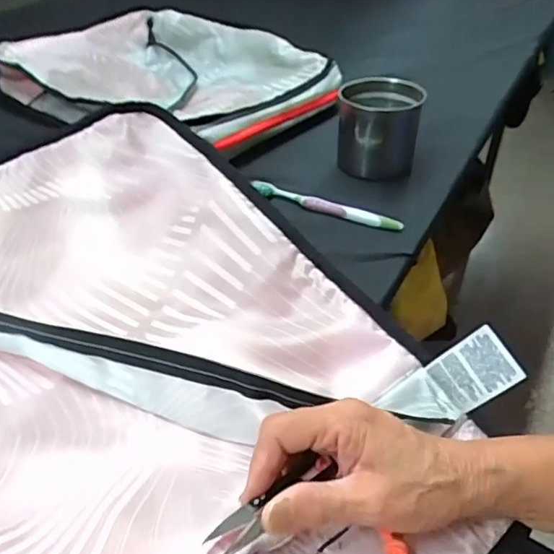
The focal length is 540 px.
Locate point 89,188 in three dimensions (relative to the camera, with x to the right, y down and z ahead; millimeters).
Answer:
(-173, -81, 493)

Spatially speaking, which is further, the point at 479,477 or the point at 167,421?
the point at 167,421

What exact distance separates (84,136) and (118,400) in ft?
0.910

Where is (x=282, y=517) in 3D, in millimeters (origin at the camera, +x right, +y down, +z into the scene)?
(3, 121, 271)

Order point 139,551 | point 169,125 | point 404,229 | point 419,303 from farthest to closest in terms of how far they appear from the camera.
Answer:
point 419,303 → point 404,229 → point 169,125 → point 139,551

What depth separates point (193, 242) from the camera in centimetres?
44.9

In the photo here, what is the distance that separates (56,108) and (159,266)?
48.2cm

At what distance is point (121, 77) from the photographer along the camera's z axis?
87.8cm

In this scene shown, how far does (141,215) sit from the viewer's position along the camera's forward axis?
0.467 metres

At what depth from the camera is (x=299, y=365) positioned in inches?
15.64

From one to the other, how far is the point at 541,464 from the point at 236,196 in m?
0.290

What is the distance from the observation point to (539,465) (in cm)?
29.8

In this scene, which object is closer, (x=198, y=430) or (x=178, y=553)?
(x=178, y=553)

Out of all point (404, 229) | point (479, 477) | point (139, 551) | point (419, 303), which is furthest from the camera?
point (419, 303)

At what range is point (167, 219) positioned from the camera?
0.461 meters

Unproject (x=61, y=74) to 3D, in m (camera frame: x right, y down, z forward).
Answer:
(-0.343, -0.324, 0.852)

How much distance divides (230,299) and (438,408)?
176 mm

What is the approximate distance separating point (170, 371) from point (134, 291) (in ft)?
0.334

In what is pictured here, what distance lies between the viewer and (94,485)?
30.3cm

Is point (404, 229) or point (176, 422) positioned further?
point (404, 229)

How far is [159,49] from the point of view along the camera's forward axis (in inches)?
36.41

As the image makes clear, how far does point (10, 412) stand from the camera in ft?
1.125

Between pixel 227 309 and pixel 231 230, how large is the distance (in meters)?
0.065
